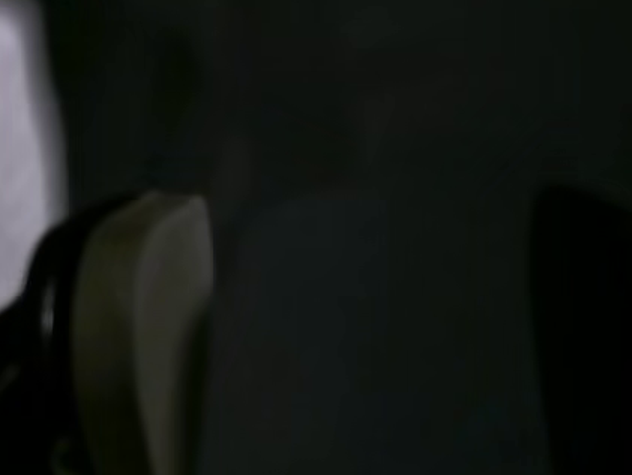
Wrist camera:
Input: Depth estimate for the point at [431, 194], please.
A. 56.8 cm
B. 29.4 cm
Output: B.
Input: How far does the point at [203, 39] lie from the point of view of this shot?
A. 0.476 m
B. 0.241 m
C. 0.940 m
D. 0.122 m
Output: B.
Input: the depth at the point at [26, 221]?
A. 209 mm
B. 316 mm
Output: A.
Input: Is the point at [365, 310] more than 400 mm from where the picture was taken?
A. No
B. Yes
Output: A.
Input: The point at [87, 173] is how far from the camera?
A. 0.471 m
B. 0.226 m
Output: B.
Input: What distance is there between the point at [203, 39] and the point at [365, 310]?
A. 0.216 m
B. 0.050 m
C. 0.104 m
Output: C.
